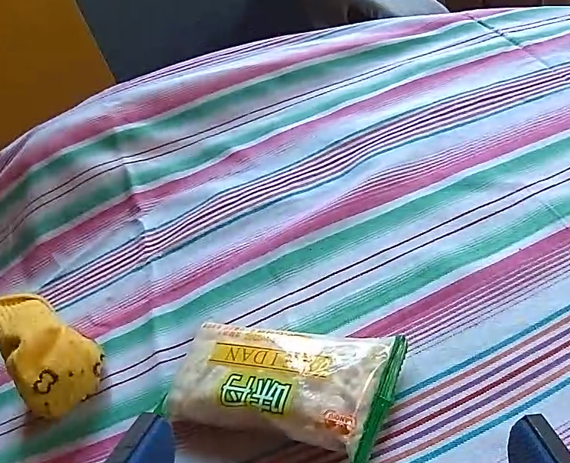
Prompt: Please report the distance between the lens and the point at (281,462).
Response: 18.6 cm

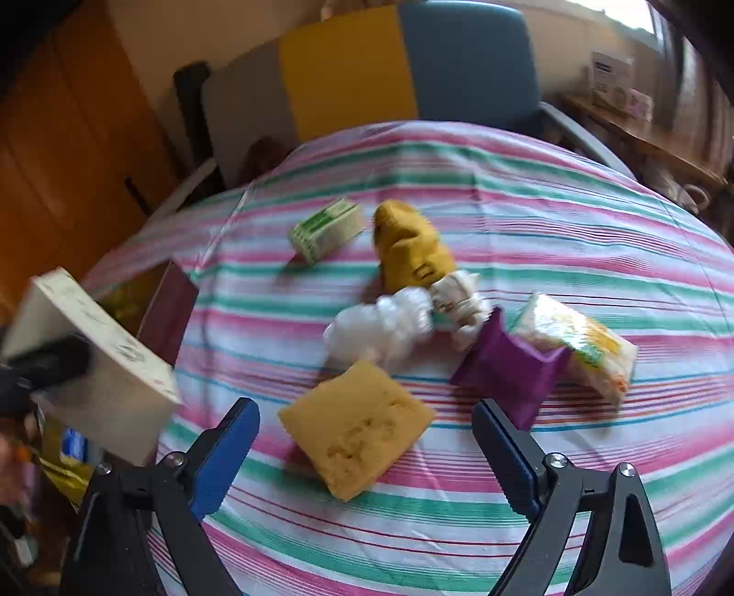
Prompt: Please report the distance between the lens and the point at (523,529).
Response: 10.8 cm

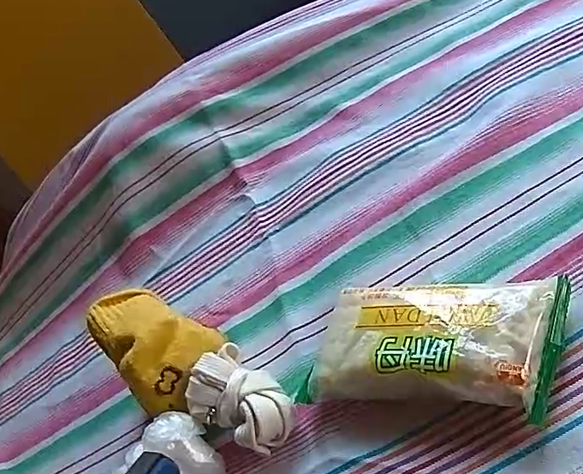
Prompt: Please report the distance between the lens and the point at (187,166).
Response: 37.3 cm

